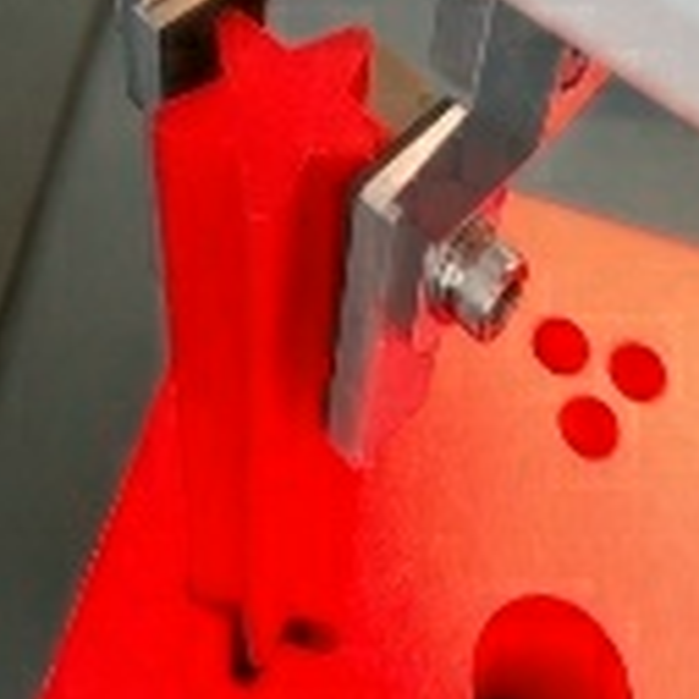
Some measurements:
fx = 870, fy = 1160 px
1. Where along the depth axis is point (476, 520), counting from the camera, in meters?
Relative to the camera, point (476, 520) sits at a depth of 0.215 meters.
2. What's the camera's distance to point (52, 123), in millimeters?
The camera sees point (52, 123) at a depth of 329 millimeters.
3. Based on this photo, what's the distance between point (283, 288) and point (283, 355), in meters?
The vector from point (283, 288) to point (283, 355) has a length of 0.010 meters.
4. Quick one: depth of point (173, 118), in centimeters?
Point (173, 118) has a depth from the camera of 12.2 centimeters.
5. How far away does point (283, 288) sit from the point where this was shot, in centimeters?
Point (283, 288) has a depth from the camera of 12.1 centimeters.
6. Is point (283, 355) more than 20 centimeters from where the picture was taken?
No.
